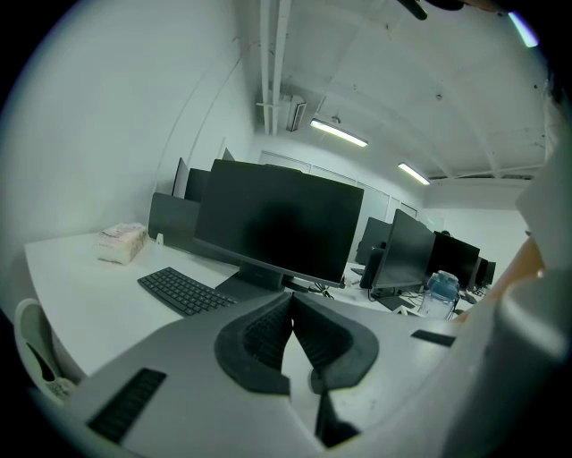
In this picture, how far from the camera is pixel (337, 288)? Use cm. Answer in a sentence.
It's 64 centimeters away.
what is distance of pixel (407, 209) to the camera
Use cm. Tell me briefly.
Estimated at 332 centimeters.
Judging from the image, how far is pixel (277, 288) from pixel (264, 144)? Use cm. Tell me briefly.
326 centimeters or so.
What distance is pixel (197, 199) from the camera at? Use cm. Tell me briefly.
71 centimeters from the camera.
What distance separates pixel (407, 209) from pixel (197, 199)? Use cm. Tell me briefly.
Just about 489 centimeters.
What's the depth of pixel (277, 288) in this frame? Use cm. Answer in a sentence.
The camera is 48 centimeters from pixel (277, 288).
